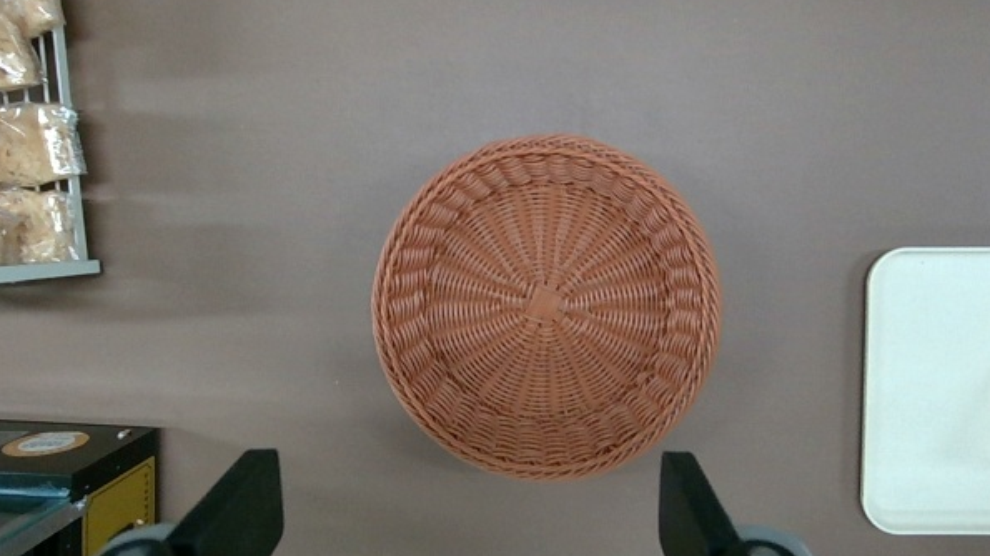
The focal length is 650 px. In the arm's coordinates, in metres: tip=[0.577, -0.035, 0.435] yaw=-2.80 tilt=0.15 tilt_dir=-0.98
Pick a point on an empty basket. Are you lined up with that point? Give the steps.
Empty basket: at (543, 303)
Where the gripper would land: (525, 300)
Error right in the picture: about 0.016 m
Error up in the picture: about -0.003 m
Picture right, in the arm's axes = (cos(yaw), sin(yaw)) = (cos(-2.80), sin(-2.80)) = (-0.942, -0.335)
Picture up, in the arm's axes = (-sin(yaw), cos(yaw)) = (0.335, -0.942)
Move = error right * picture right + error up * picture up = 0.016 * (-0.942, -0.335) + (-0.003) * (0.335, -0.942) = (-0.016, -0.003) m
New position = tip + move = (0.577, -0.035) + (-0.016, -0.003) = (0.561, -0.038) m
Distance to move = sqrt((-0.016)^2 + (-0.003)^2) = 0.016 m
Lined up (within 0.02 m)? 0.016 < 0.02, so yes
